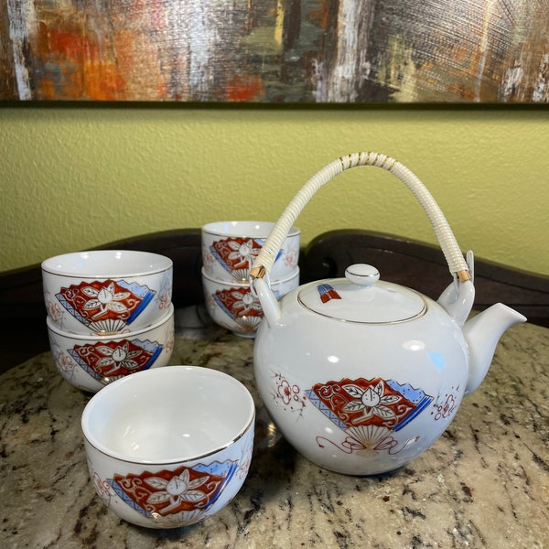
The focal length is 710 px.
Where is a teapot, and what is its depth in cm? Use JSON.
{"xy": [371, 347], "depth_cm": 38.0}
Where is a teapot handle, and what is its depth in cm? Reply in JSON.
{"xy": [336, 170], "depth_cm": 42.2}
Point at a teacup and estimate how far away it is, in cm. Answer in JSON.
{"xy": [169, 445], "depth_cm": 43.0}
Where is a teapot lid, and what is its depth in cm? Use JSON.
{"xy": [362, 298], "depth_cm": 41.2}
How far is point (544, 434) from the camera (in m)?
0.450
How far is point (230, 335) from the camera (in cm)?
58.5
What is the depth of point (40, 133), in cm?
62.3
